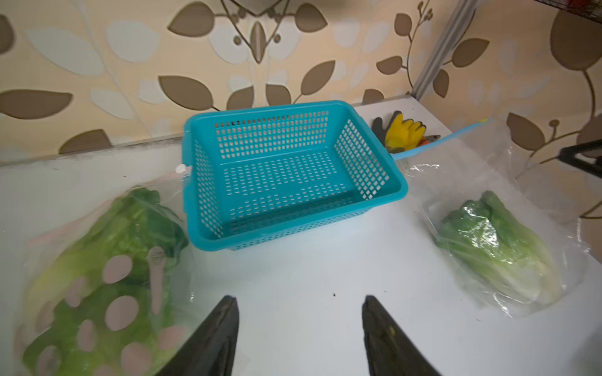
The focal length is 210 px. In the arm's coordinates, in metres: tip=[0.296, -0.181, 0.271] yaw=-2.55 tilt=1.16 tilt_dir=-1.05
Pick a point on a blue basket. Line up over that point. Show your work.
Blue basket: pixel (293, 167)
Spot straight below the gripper: (273, 349)
Gap right in the image ≈ 0.021 m
Gap up in the image ≈ 0.317 m
Image right, in the arm's axes = (cos(yaw), sin(yaw)) = (cos(-2.55), sin(-2.55)) = (-0.830, -0.558)
Image up, in the arm's axes = (-sin(yaw), cos(yaw)) = (0.558, -0.830)
Move = gap right * image right + gap up * image up = 0.021 * (-0.830, -0.558) + 0.317 * (0.558, -0.830) = (0.159, -0.275) m
New position = tip + move = (0.296, -0.181) + (0.159, -0.275) = (0.455, -0.456) m
Length of the move = sqrt(0.159^2 + (-0.275)^2) = 0.318 m
Already lined up (within 0.02 m)? 0.318 >= 0.02, so no
